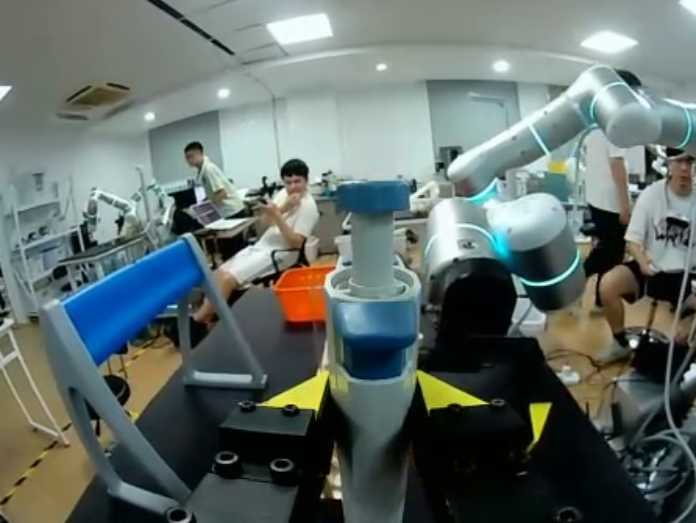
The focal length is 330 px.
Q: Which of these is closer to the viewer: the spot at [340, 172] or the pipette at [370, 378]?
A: the pipette at [370, 378]
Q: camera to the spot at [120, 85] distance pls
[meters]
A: 2.91 m
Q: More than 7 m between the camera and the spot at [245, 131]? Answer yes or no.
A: no
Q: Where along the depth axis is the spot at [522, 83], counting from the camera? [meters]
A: 4.81 m
